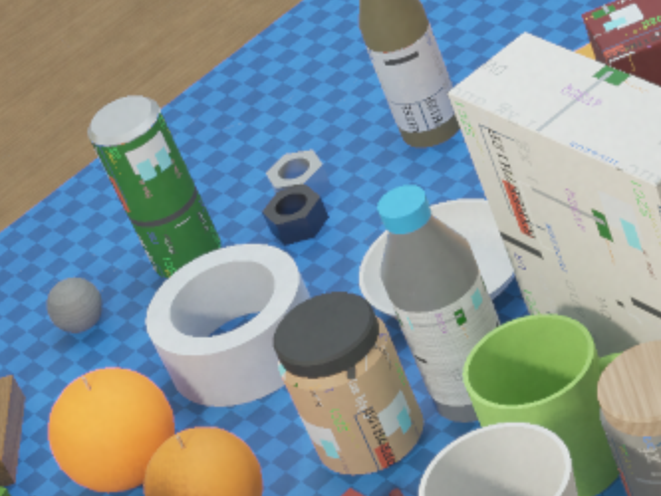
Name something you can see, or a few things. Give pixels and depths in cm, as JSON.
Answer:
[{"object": "can", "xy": [153, 183], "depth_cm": 168.5}]

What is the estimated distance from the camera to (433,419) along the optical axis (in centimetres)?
154.2

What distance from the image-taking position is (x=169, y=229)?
67.29 inches

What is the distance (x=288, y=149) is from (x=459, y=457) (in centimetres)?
51.8

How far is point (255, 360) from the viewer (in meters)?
1.60

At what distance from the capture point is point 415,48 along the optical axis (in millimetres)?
1718

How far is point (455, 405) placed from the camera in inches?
59.93

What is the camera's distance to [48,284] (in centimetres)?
179.3

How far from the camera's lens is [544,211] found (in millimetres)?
1428

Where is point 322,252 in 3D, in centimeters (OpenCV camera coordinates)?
(-0.6, 0.4, 171.3)

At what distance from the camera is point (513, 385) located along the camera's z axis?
1479 millimetres

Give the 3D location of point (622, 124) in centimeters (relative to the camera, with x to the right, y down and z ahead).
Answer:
(16.3, -6.9, 135.2)
